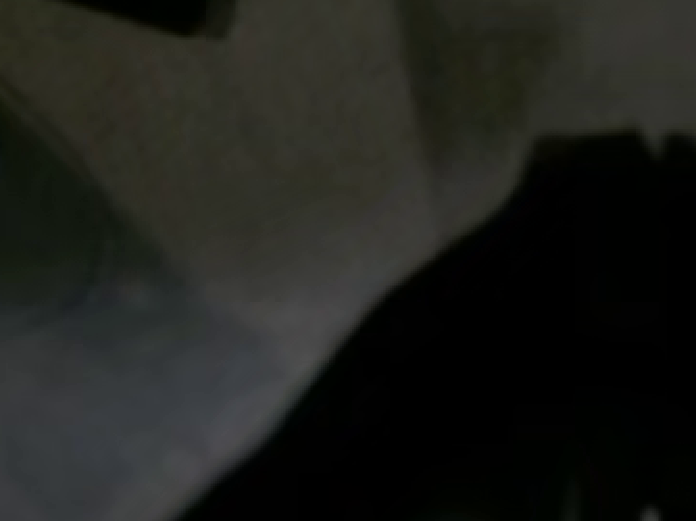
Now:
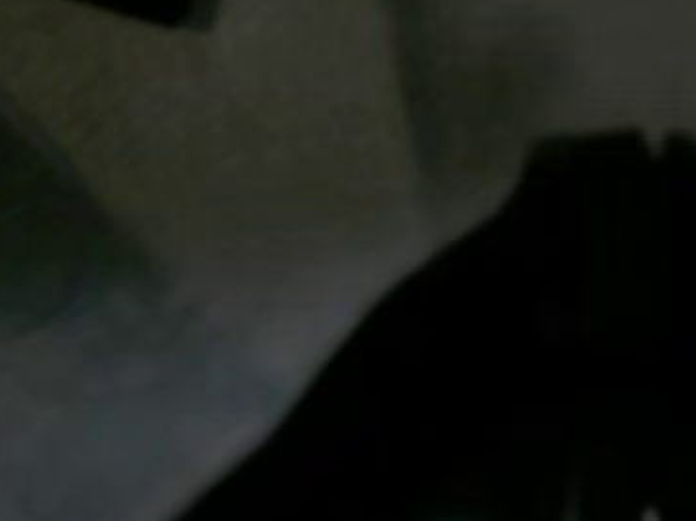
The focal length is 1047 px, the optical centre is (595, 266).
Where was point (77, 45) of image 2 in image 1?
[93, 49]
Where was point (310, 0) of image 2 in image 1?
[324, 9]
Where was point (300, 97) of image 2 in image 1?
[314, 102]
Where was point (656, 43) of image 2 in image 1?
[665, 54]
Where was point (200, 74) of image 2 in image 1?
[215, 78]
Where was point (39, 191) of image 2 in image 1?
[54, 190]
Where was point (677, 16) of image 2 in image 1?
[687, 28]
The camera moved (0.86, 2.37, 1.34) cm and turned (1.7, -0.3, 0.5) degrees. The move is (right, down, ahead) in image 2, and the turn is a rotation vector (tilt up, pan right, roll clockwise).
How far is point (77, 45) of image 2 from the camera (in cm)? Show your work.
Same point in image 1: (93, 49)
Lens distortion: small
With the camera's turn undone = (93, 49) rotated by (-1.7, 0.3, -0.5) degrees = (101, 86)
Parallax in y = 86 - 45 = 41 px
Pixels from centre = 86 - 266 = -180 px
Depth = (focal length · move down - pixels from centre · move ahead) / parallax = (1047 · 2.37 - (-180) · 1.34) / 41 = (2481.39 - (-241.2)) / 41 = 2722.59 / 41 = 66.4 cm
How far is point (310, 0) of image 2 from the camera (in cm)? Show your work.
Same point in image 1: (324, 9)
Lens distortion: small
With the camera's turn undone = (324, 9) rotated by (-1.7, 0.3, -0.5) degrees = (330, 44)
Parallax in y = 44 - 0 = 44 px
Pixels from centre = 44 - 266 = -222 px
Depth = (focal length · move down - pixels from centre · move ahead) / parallax = (1047 · 2.37 - (-222) · 1.34) / 44 = (2481.39 - (-297.48)) / 44 = 2778.87 / 44 = 63.2 cm
